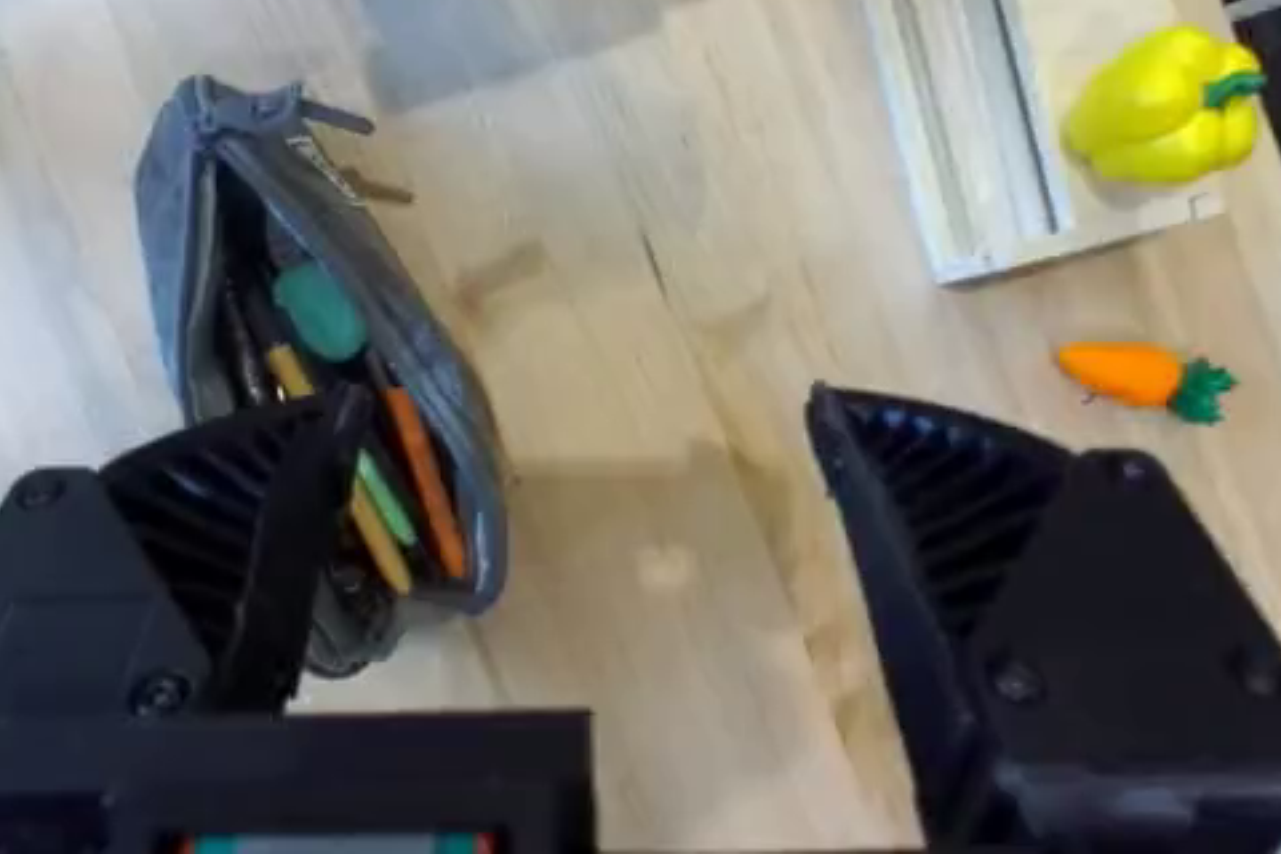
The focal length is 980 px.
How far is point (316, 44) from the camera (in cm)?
43.4
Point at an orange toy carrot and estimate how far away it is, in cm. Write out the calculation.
Location: (1140, 374)
Edge pixels: (1058, 350), (1217, 396)
Size in the image = √((1217 - 1058)² + (396 - 350)²) = 166 px
True size ≈ 7.6 cm
Distance = focal length × true size / size in the image = 980 × 7.6 / 166 = 44.9 cm
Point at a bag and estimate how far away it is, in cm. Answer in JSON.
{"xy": [238, 185], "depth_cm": 34.2}
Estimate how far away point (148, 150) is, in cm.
38.2
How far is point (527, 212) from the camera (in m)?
0.441
